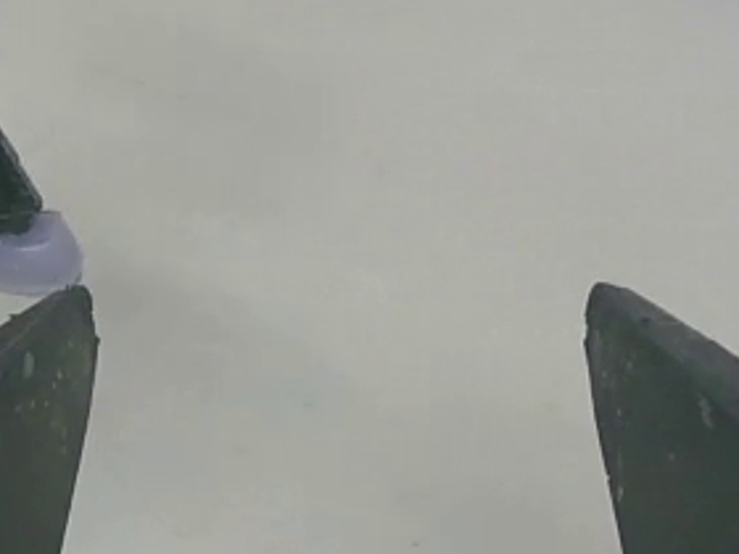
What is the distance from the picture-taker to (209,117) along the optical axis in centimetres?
56.6

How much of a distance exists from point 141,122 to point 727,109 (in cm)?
32.7

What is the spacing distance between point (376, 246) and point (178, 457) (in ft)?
0.47

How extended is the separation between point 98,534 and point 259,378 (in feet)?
0.32

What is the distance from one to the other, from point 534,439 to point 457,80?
0.721 ft

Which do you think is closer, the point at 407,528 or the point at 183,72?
the point at 407,528

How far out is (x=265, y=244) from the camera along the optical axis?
52.0cm

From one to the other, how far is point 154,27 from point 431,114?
6.96 inches

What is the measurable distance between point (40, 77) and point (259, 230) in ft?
0.56

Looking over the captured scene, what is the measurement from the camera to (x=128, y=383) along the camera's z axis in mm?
476

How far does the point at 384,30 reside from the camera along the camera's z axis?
60.6 cm

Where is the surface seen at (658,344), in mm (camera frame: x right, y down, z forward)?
(33, 7, 118)

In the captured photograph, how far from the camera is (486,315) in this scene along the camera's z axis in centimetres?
49.8

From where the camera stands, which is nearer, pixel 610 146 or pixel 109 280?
pixel 109 280

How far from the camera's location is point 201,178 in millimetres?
542

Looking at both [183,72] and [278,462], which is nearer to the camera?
[278,462]

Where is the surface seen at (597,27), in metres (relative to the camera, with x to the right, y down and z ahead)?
(0.136, -0.150, 0.609)

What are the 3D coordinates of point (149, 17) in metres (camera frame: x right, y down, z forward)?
(-0.134, -0.158, 0.610)

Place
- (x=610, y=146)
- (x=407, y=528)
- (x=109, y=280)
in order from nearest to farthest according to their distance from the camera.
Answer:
(x=407, y=528) → (x=109, y=280) → (x=610, y=146)

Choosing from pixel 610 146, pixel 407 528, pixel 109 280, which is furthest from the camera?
pixel 610 146

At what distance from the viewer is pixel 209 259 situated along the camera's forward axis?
1.688 ft

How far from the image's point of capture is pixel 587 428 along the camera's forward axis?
467mm

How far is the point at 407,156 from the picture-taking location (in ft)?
1.81
